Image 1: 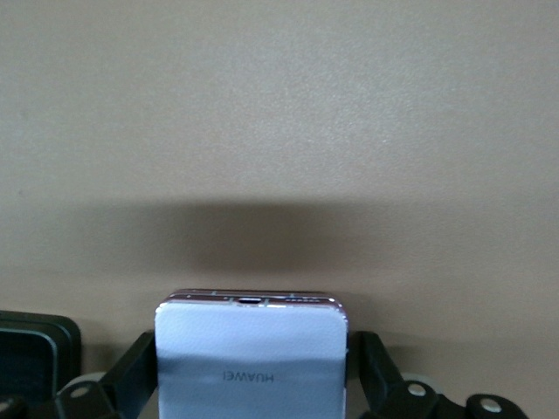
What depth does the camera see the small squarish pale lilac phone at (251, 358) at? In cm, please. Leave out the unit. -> 12.7
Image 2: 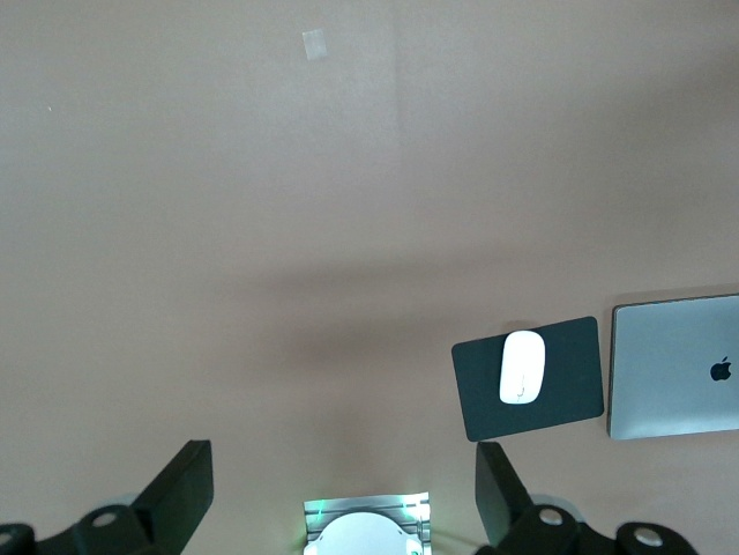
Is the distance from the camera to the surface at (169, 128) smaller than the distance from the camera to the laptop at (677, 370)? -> yes
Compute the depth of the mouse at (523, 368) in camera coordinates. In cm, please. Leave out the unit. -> 61.9
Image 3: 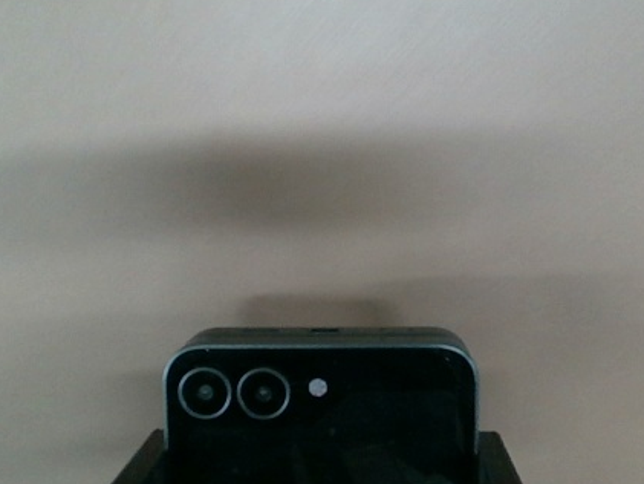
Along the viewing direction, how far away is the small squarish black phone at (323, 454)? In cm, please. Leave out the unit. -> 13.4
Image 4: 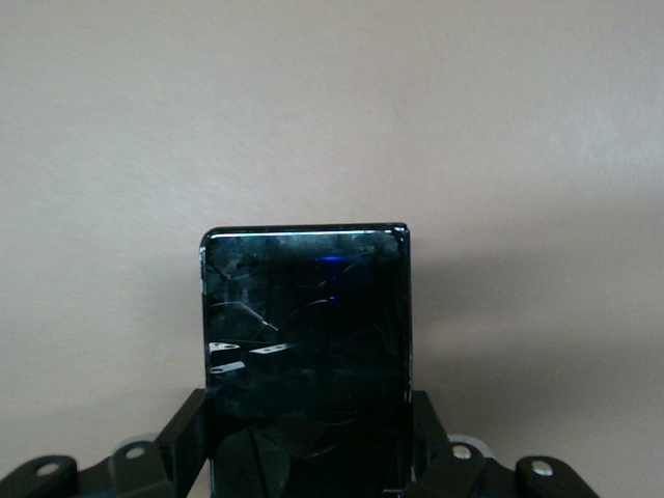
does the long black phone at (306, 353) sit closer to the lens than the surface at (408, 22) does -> yes
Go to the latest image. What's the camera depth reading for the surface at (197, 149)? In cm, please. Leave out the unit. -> 18.4
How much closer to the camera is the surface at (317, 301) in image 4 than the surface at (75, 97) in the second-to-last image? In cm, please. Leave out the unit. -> 4.9
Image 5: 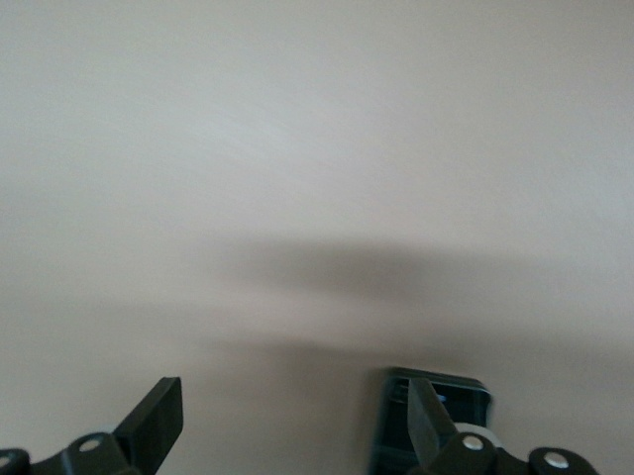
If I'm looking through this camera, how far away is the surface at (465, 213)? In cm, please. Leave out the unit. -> 24.5
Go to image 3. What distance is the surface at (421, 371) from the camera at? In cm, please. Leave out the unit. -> 13.0
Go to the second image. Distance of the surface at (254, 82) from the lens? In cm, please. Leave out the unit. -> 53.2
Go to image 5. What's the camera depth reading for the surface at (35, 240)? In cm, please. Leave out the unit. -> 25.2
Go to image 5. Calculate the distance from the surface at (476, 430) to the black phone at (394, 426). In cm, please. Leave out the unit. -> 4.9
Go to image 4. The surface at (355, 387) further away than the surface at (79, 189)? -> no
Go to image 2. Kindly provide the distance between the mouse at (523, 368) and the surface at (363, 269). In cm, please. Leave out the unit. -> 26.1
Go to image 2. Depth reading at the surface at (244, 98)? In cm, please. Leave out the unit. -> 53.7
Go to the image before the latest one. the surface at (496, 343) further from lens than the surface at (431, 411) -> yes
